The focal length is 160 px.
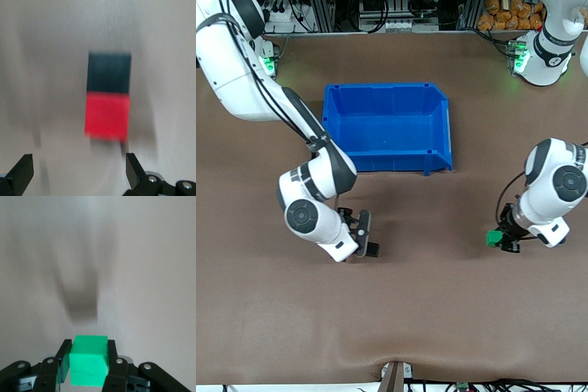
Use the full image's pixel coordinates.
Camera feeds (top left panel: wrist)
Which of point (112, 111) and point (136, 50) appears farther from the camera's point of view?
point (136, 50)

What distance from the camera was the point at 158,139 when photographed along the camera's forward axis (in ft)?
0.529

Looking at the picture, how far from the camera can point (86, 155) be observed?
0.554ft

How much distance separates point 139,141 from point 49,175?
0.106 meters

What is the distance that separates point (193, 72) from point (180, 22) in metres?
0.050

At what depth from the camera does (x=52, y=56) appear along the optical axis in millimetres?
171

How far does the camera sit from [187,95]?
15.8cm

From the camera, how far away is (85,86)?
167mm

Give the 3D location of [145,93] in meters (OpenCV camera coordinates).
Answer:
(0.048, -0.005, 0.162)

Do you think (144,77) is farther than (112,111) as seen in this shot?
Yes

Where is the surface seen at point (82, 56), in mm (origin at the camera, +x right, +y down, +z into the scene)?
(-17, -44, 166)

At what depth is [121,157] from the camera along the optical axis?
0.542 feet

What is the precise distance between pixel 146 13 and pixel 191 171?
16.3 centimetres

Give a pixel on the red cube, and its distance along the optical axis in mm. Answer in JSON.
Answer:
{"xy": [106, 116], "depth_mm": 127}

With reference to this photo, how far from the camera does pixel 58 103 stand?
171mm

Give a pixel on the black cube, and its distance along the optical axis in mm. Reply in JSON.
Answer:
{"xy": [109, 73], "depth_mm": 128}

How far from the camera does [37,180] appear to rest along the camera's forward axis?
174 mm

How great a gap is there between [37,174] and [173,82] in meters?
0.177
